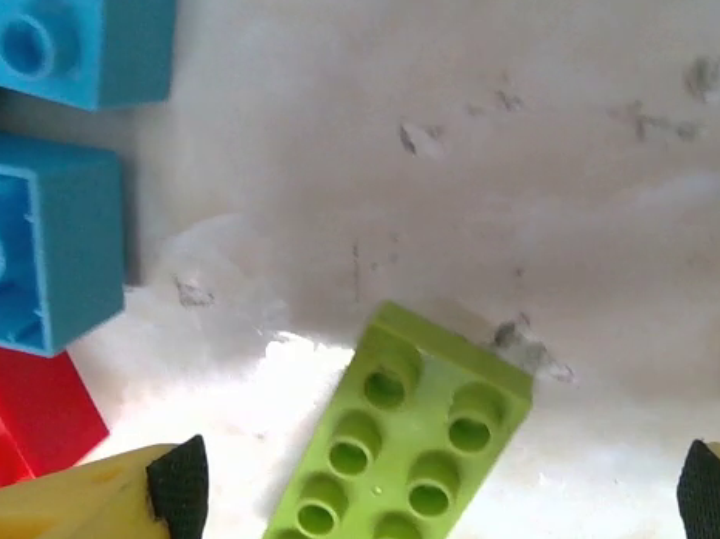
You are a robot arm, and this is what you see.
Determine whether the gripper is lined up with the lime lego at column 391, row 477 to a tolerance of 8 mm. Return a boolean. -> false
